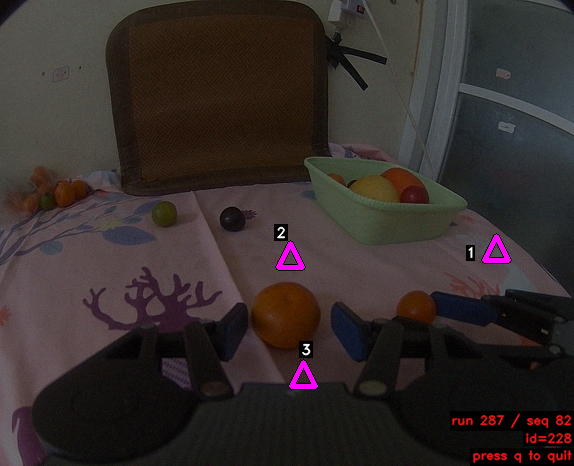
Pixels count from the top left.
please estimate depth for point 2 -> The camera is 231 mm from point 2.
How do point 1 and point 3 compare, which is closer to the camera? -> Point 3 is in front.
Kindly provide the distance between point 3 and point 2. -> I'd say 113 mm.
